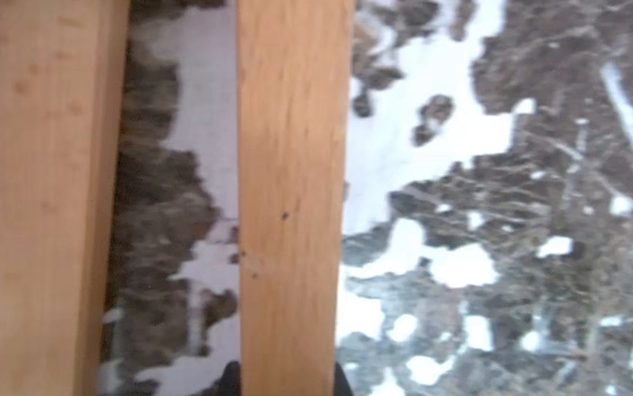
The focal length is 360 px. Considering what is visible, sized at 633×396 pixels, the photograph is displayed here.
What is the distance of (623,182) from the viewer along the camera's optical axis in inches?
4.75

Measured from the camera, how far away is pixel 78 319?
0.07 meters

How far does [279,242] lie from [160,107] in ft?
0.15

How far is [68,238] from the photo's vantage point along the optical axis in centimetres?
7.0

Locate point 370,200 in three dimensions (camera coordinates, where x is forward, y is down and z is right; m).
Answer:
(0.100, 0.000, 0.014)

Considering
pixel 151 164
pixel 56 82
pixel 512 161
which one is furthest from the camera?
pixel 512 161

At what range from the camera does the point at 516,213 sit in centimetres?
11.4

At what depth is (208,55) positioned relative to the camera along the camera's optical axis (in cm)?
8.0

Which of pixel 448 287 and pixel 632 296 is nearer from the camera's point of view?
pixel 448 287

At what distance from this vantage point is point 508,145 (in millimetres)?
107

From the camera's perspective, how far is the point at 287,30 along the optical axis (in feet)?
0.18

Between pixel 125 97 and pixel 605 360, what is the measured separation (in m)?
0.17

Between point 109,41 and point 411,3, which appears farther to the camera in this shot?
point 411,3

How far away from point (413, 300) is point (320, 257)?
5.8 centimetres

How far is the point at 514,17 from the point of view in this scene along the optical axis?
0.10 m

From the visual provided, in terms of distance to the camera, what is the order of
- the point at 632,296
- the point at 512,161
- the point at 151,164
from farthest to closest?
the point at 632,296 → the point at 512,161 → the point at 151,164

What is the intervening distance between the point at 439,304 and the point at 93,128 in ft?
0.34

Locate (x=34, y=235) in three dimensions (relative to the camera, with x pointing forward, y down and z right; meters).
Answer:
(0.068, 0.007, -0.058)

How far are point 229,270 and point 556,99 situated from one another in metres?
0.10

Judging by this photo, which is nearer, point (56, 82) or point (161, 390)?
point (56, 82)

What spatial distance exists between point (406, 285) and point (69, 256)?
3.45 inches

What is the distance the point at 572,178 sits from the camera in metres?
0.12

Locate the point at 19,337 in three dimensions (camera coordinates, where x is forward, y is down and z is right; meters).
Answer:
(0.073, 0.028, -0.064)
